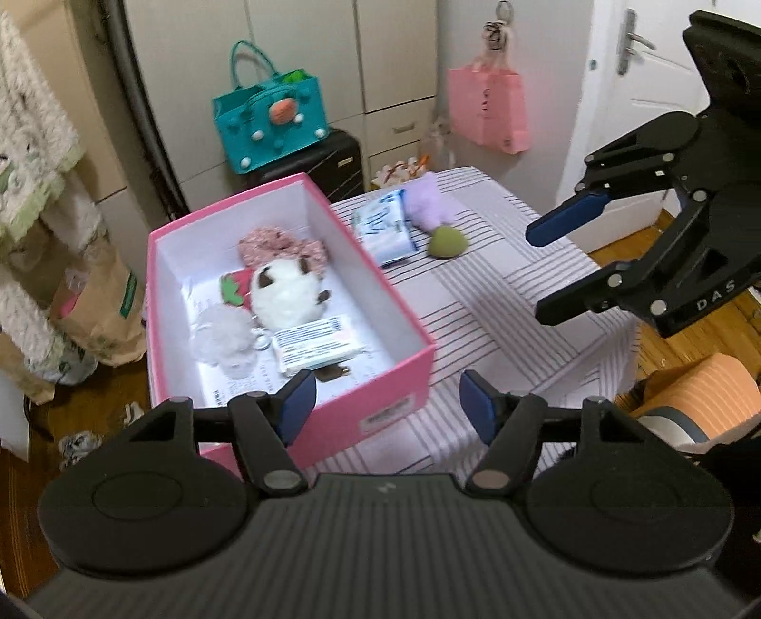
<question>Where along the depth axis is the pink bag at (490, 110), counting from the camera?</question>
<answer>97.2 centimetres</answer>
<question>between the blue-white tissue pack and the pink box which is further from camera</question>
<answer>the blue-white tissue pack</answer>
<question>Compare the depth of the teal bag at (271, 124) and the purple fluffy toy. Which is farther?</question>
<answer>the teal bag</answer>
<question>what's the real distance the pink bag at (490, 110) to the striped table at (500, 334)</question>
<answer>89.3 centimetres</answer>
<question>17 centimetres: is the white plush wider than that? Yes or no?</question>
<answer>no</answer>
